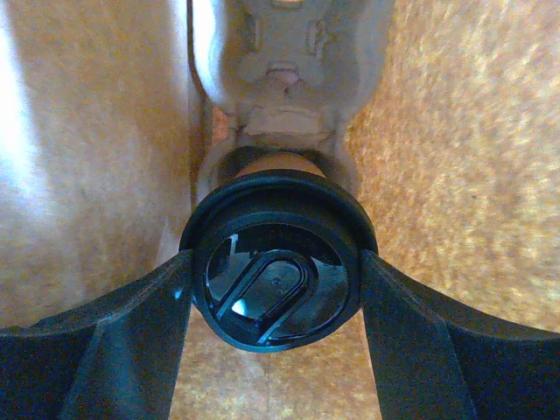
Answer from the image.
what's the real distance the surface at x=257, y=222 to the surface at x=230, y=246
Answer in a sentence. Answer: The real-world distance between the surface at x=257, y=222 and the surface at x=230, y=246 is approximately 0.010 m.
Would you say the surface at x=449, y=367 or the surface at x=350, y=255 is farther from the camera? Answer in a sentence. Answer: For the surface at x=449, y=367 versus the surface at x=350, y=255, the deeper object is the surface at x=350, y=255.
Depth of the surface at x=257, y=222 from the viewer? Answer in a sentence. Answer: The distance from the camera to the surface at x=257, y=222 is 0.090 m.
Work out how far the surface at x=230, y=246 is from the camera's viewpoint. Answer in a sentence. Answer: The distance from the camera to the surface at x=230, y=246 is 0.092 m.
What is the Euclidean distance between the surface at x=269, y=178 and the surface at x=350, y=255? Answer in a sentence. Answer: Measured point to point, the surface at x=269, y=178 and the surface at x=350, y=255 are 0.031 m apart.
which is deeper the surface at x=449, y=358 or the surface at x=208, y=249
Answer in a sentence. Answer: From the camera's viewpoint, the farther of the surface at x=449, y=358 and the surface at x=208, y=249 is the surface at x=208, y=249.
Work out how far the surface at x=269, y=178 is from the camera's viewpoint. Answer in a sentence. Answer: From where the picture was taken, the surface at x=269, y=178 is about 0.098 m away.
Distance, the surface at x=208, y=249 to the surface at x=449, y=367? Answer in a sentence. Answer: The 3D distance between the surface at x=208, y=249 and the surface at x=449, y=367 comes to 0.069 m.
